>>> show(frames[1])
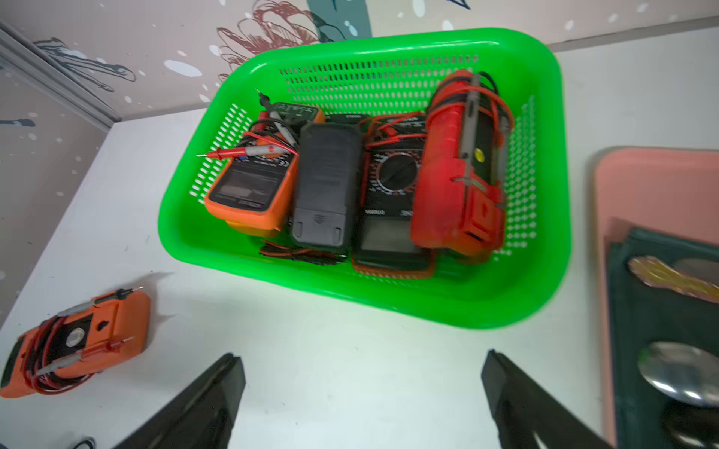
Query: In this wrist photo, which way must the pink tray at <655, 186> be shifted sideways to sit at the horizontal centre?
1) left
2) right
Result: 1
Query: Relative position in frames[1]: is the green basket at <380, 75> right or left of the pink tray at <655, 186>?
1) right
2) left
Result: 2
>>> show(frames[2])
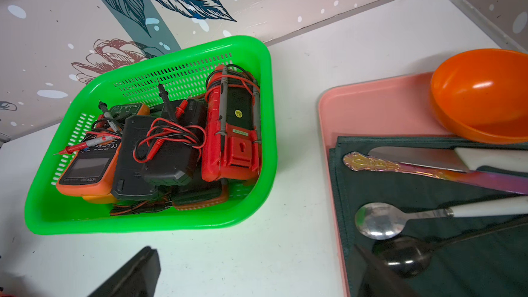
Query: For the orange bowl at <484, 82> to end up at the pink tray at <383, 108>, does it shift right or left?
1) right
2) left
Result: 2
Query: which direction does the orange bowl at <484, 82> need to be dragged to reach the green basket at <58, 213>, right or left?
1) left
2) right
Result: 1
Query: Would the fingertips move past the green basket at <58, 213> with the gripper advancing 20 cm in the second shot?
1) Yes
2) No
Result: 1
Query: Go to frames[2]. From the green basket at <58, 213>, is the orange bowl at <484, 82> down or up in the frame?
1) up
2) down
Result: 1
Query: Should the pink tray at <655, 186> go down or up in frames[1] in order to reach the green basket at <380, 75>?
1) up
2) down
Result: 1
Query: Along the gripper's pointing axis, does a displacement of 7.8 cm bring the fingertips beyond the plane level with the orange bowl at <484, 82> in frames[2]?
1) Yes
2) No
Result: 2
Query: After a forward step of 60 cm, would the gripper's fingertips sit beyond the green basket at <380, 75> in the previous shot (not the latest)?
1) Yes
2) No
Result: 1
